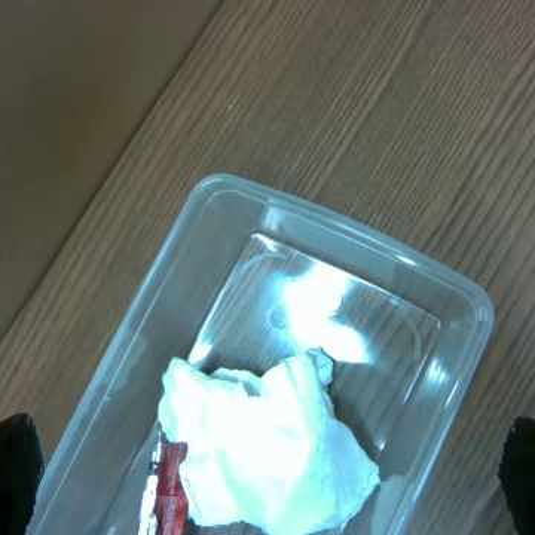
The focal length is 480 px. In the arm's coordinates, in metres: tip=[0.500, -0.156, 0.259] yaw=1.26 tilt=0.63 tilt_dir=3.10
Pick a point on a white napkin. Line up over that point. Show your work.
White napkin: at (278, 468)
Going straight down, the gripper lands at: (341, 376)
Gap right in the image ≈ -0.040 m
Gap up in the image ≈ -0.057 m
Image right, in the arm's axes = (cos(yaw), sin(yaw)) = (cos(1.26), sin(1.26)) = (0.306, 0.952)
Image up, in the arm's axes = (-sin(yaw), cos(yaw)) = (-0.952, 0.306)
Move = gap right × image right + gap up × image up = -0.040 × (0.306, 0.952) + (-0.057) × (-0.952, 0.306) = (0.042, -0.056) m
Goal = tip + move = (0.500, -0.156) + (0.042, -0.056) = (0.542, -0.212) m
Length of the move = √(0.042² + (-0.056)²) = 0.070 m
Lined up to begin with (within 0.02 m)? 0.070 ≥ 0.02, so no
